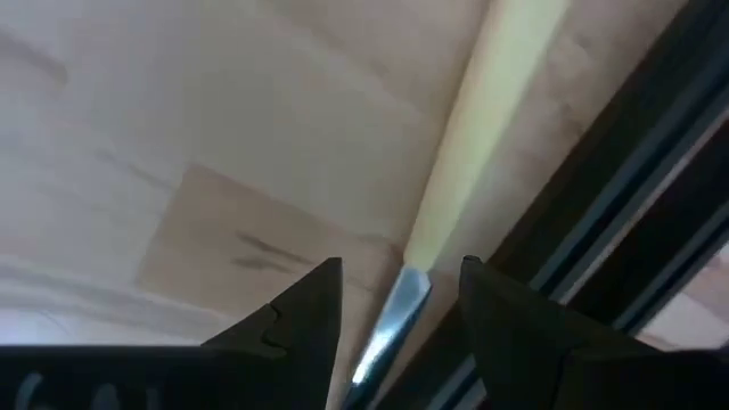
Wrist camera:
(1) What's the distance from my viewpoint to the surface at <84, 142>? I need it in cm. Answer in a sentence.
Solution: In camera coordinates, the surface at <84, 142> has a depth of 8.7 centimetres.
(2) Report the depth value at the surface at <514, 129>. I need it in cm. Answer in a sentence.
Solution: Looking through the camera, the surface at <514, 129> is about 11.2 centimetres away.
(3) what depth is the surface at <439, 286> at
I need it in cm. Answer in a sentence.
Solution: From where the picture was taken, the surface at <439, 286> is about 13.0 centimetres away.
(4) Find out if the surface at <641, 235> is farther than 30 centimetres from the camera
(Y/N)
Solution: N
